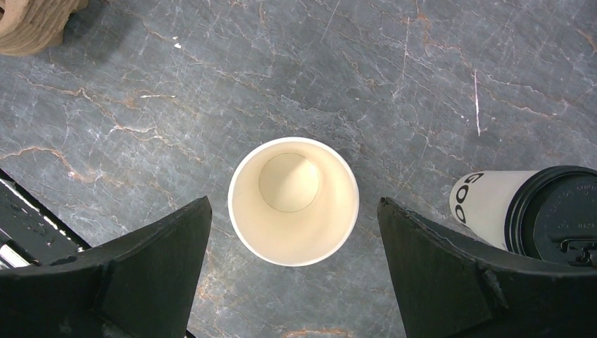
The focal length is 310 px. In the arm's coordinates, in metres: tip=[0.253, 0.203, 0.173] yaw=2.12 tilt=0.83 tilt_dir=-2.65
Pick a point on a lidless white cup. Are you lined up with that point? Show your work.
Lidless white cup: at (293, 191)
Spot straight below the gripper: (284, 177)
Offset right in the picture ≈ 0.009 m
Offset up in the picture ≈ -0.015 m
Picture right, in the arm's axes = (cos(yaw), sin(yaw)) = (cos(2.12), sin(2.12)) = (-0.522, 0.853)
Picture up, in the arm's axes = (-sin(yaw), cos(yaw)) = (-0.853, -0.522)
Move = offset right * picture right + offset up * picture up = 0.009 * (-0.522, 0.853) + (-0.015) * (-0.853, -0.522) = (0.008, 0.016) m
Target = tip + move = (0.253, 0.203) + (0.008, 0.016) = (0.261, 0.219) m
Length of the move = sqrt(0.008^2 + 0.016^2) = 0.018 m
Lined up (within 0.02 m)? 0.018 < 0.02, so yes
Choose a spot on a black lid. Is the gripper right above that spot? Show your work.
Black lid: at (552, 211)
Spot straight below the gripper: (284, 177)
Offset right in the picture ≈ 0.183 m
Offset up in the picture ≈ -0.015 m
Picture right, in the arm's axes = (cos(yaw), sin(yaw)) = (cos(2.12), sin(2.12)) = (-0.522, 0.853)
Picture up, in the arm's axes = (-sin(yaw), cos(yaw)) = (-0.853, -0.522)
Move = offset right * picture right + offset up * picture up = 0.183 * (-0.522, 0.853) + (-0.015) * (-0.853, -0.522) = (-0.083, 0.164) m
Target = tip + move = (0.253, 0.203) + (-0.083, 0.164) = (0.170, 0.367) m
Length of the move = sqrt((-0.083)^2 + 0.164^2) = 0.184 m
Lined up (within 0.02 m)? 0.184 >= 0.02, so no
